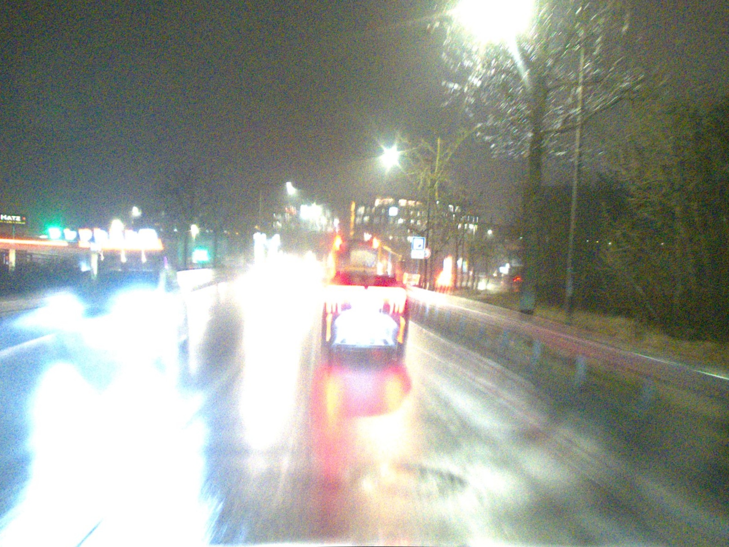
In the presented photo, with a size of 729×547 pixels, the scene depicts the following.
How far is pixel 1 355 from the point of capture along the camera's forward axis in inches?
475

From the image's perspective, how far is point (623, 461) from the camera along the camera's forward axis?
20.3 feet

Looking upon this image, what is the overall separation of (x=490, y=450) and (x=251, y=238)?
189 feet

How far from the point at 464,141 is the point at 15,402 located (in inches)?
775

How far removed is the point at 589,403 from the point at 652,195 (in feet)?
38.9

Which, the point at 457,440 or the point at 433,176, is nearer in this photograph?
the point at 457,440

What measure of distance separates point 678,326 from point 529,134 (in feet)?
32.0

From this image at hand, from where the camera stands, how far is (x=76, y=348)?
12.6m

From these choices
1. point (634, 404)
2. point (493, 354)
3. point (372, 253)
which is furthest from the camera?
point (372, 253)

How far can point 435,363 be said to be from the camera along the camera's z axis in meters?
13.0

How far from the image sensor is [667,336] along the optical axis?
1892cm

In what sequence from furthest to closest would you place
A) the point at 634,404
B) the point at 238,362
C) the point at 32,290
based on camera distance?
1. the point at 32,290
2. the point at 238,362
3. the point at 634,404

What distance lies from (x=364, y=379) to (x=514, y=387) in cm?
401

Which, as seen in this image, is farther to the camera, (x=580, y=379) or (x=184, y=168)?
(x=184, y=168)

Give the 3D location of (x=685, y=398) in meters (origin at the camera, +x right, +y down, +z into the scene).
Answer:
(2.73, 1.01, 6.24)

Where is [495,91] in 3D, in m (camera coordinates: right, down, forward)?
(2.37, -3.13, 13.27)

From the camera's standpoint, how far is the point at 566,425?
299 inches

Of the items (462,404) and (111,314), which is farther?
(111,314)

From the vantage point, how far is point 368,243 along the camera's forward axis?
1397 inches

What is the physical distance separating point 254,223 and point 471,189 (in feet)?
129

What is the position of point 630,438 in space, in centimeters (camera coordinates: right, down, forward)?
(247, 146, 679)

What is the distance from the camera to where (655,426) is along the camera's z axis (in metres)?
7.31

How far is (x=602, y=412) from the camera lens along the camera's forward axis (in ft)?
26.2
